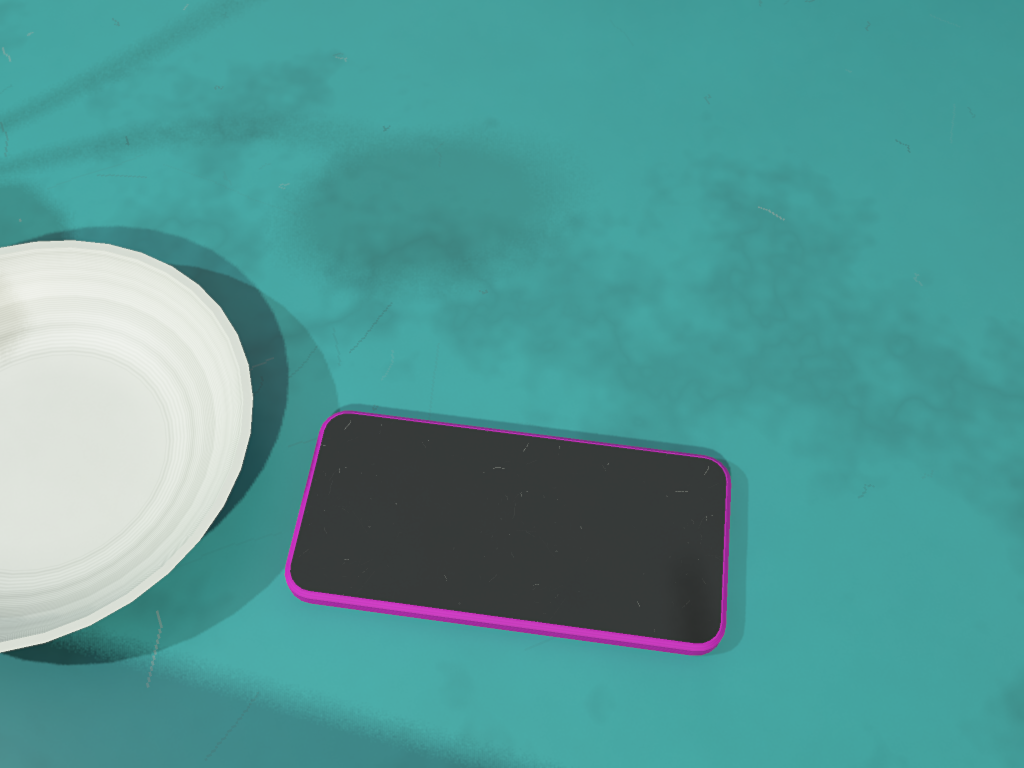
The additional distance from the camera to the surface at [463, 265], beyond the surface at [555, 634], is 76 mm.
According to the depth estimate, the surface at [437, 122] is 455 mm from the camera.
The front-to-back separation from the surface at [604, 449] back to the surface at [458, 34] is 111 mm.
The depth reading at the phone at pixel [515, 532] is 355 mm.
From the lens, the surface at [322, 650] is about 343 mm away.
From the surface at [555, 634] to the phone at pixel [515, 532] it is 35 mm.
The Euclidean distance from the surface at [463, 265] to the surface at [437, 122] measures 75 mm.
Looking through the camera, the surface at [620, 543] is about 353 mm away.
